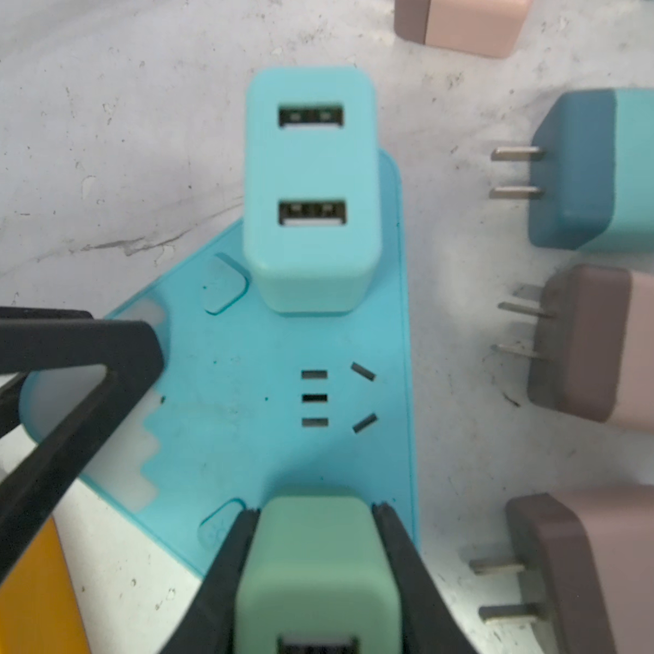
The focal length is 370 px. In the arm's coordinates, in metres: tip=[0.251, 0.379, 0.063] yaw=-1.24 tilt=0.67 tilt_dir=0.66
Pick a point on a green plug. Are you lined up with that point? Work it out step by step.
Green plug: at (316, 565)
Where the gripper would land if lowered straight down: (308, 526)
Offset right in the picture ≈ 0.010 m
Offset up in the picture ≈ 0.006 m (measured parallel to the ground, though from here the point appears below the landing spot)
Picture right, in the arm's axes = (cos(yaw), sin(yaw)) = (cos(-1.24), sin(-1.24)) = (0.325, -0.946)
Picture up, in the arm's axes = (-sin(yaw), cos(yaw)) = (0.946, 0.325)
Move = offset right × picture right + offset up × picture up = 0.010 × (0.325, -0.946) + 0.006 × (0.946, 0.325) = (0.009, -0.008) m
Target = tip + move = (0.251, 0.379) + (0.009, -0.008) = (0.260, 0.371) m
Distance to move = √(0.009² + (-0.008)²) = 0.012 m
Lined up (within 0.02 m)? 0.012 < 0.02, so yes
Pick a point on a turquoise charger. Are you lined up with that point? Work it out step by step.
Turquoise charger: at (311, 187)
Where the gripper would land if lowered straight down: (308, 526)
Offset right in the picture ≈ 0.009 m
Offset up in the picture ≈ 0.068 m
Picture right, in the arm's axes = (cos(yaw), sin(yaw)) = (cos(-1.24), sin(-1.24)) = (0.325, -0.946)
Picture up, in the arm's axes = (-sin(yaw), cos(yaw)) = (0.946, 0.325)
Move = offset right × picture right + offset up × picture up = 0.009 × (0.325, -0.946) + 0.068 × (0.946, 0.325) = (0.067, 0.014) m
Target = tip + move = (0.251, 0.379) + (0.067, 0.014) = (0.318, 0.393) m
Distance to move = √(0.067² + 0.014²) = 0.068 m
Lined up (within 0.02 m)? 0.068 ≥ 0.02, so no
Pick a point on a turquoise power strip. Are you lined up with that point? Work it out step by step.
Turquoise power strip: at (248, 407)
Where the gripper would land if lowered straight down: (308, 526)
Offset right in the picture ≈ -0.018 m
Offset up in the picture ≈ 0.027 m
Picture right, in the arm's axes = (cos(yaw), sin(yaw)) = (cos(-1.24), sin(-1.24)) = (0.325, -0.946)
Picture up, in the arm's axes = (-sin(yaw), cos(yaw)) = (0.946, 0.325)
Move = offset right × picture right + offset up × picture up = -0.018 × (0.325, -0.946) + 0.027 × (0.946, 0.325) = (0.020, 0.026) m
Target = tip + move = (0.251, 0.379) + (0.020, 0.026) = (0.271, 0.405) m
Distance to move = √(0.020² + 0.026²) = 0.033 m
Lined up (within 0.02 m)? 0.033 ≥ 0.02, so no
